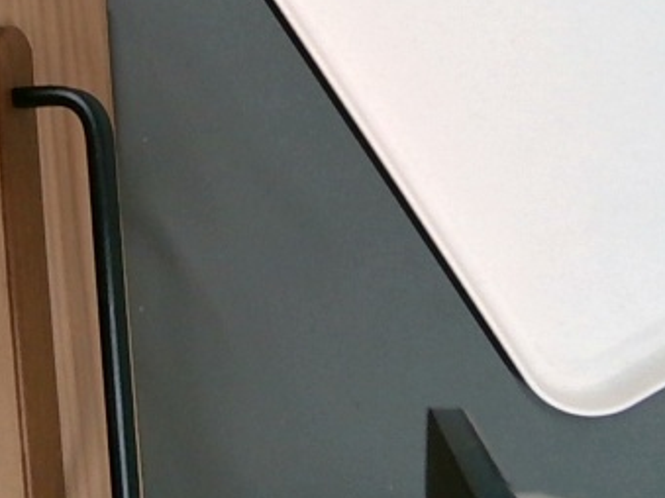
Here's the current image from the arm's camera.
Of the point at <44, 400> and the point at <248, 149>, which has the smaller depth? the point at <44, 400>
In this photo, does the point at <540, 71> lie less than 20 centimetres from the point the shot was taken from? True or false? false
I'm wondering how far the point at <248, 149> is from the point at <540, 71>. No need to be exact. Don't use digits. fifteen centimetres
What's the z-distance of the point at <563, 195> from the camera? No need to be exact. Don't use digits. thirty-eight centimetres
Could you estimate how far the point at <63, 349> is from the camera? No need to be exact. Don't use digits. twenty-eight centimetres
Compared with the point at <73, 63>, is the point at <356, 193> closer to the camera? True or false? false
Estimate the real-world distance between the point at <356, 193> and the point at <44, 400>. No need to be exact. Don't use digits. eighteen centimetres
